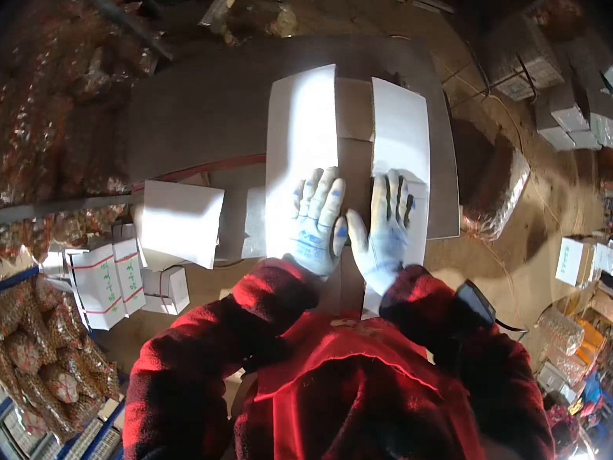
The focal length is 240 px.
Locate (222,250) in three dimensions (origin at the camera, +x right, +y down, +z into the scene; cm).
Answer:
(-20.9, 5.0, 56.8)

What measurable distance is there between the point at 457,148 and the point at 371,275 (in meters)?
1.395

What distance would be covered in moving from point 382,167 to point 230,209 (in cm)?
36.4

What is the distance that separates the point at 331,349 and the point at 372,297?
0.182 meters

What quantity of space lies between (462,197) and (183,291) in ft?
6.045

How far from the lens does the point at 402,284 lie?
287 millimetres

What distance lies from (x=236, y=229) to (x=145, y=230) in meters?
0.274

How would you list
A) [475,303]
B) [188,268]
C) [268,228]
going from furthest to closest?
[188,268]
[268,228]
[475,303]

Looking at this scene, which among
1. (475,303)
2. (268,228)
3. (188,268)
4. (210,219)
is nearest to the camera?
(475,303)

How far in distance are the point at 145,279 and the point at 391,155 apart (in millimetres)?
1416

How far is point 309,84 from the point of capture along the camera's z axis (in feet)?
0.972

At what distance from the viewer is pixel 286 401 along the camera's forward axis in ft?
0.527

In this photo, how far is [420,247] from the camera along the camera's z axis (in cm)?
37.2

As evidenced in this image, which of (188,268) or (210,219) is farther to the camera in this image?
(188,268)

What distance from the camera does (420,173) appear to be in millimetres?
358

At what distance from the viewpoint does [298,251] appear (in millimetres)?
322

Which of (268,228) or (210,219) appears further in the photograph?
(210,219)

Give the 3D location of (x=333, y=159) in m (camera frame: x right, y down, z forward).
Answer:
(0.035, -0.093, 0.307)

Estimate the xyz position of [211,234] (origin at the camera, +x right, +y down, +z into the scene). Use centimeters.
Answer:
(-21.9, 0.8, 52.1)

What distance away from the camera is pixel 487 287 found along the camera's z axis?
4.492ft

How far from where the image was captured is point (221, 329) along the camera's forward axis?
10.52 inches

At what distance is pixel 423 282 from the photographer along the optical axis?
281mm

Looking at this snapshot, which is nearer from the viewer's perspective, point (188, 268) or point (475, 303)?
point (475, 303)
